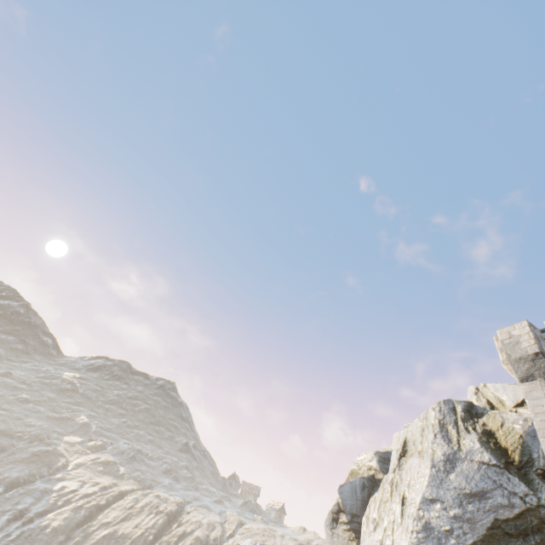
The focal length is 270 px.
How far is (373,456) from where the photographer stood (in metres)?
21.8

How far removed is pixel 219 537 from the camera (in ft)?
135

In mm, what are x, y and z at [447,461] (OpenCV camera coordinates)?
(9252, 10017, 14406)

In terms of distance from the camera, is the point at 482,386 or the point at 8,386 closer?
the point at 482,386

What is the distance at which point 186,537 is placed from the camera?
38531 mm

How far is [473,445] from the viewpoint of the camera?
14266mm

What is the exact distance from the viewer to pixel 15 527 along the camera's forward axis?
31031mm

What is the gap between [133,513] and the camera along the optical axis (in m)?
40.3

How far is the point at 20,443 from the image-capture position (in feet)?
152

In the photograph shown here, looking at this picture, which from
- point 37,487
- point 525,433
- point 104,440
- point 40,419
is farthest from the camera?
point 104,440

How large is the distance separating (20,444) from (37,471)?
7.85 meters

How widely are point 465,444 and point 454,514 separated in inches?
130

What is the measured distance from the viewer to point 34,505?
3509 centimetres

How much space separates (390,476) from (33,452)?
56774 mm

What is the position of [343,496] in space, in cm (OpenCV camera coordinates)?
(546, 1716, 2092)

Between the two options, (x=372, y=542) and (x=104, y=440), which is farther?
(x=104, y=440)

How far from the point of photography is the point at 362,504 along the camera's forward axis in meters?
20.2

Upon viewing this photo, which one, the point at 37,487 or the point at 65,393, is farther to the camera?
the point at 65,393

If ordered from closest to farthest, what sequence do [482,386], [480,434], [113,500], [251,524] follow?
[480,434] → [482,386] → [113,500] → [251,524]

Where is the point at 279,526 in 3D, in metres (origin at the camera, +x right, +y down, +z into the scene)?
(1.60, 56.03, 60.06)

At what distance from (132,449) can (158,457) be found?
9.99 meters

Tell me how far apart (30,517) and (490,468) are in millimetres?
48721

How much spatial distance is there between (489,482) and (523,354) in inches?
248
